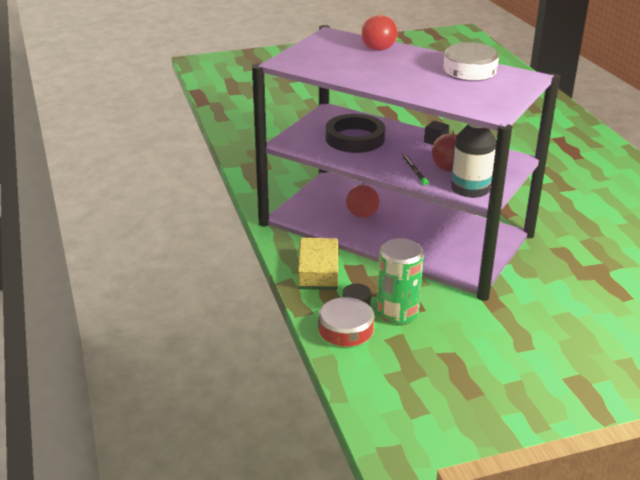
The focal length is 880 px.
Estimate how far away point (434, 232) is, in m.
1.571
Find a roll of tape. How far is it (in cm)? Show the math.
Position in the image: (353, 141)
Edges: (325, 133), (384, 133)
Apparent size = 384 − 325 = 59 px
Physical size ≈ 10.1 cm
Depth = focal length × physical size ÷ apparent size = 880 × 10.1 ÷ 59 = 150.6 cm
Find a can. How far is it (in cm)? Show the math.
Position in the image: (346, 322)
Edges: (318, 322), (373, 322)
Apparent size = 373 − 318 = 55 px
Physical size ≈ 8.2 cm
Depth = focal length × physical size ÷ apparent size = 880 × 8.2 ÷ 55 = 131.2 cm
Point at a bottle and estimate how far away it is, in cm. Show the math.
Position in the image: (473, 161)
Edges: (468, 197), (477, 126)
Apparent size = √((477 − 468)² + (197 − 126)²) = 72 px
Physical size ≈ 11.5 cm
Depth = focal length × physical size ÷ apparent size = 880 × 11.5 ÷ 72 = 140.6 cm
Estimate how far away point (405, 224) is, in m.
1.593
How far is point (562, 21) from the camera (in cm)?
375.6
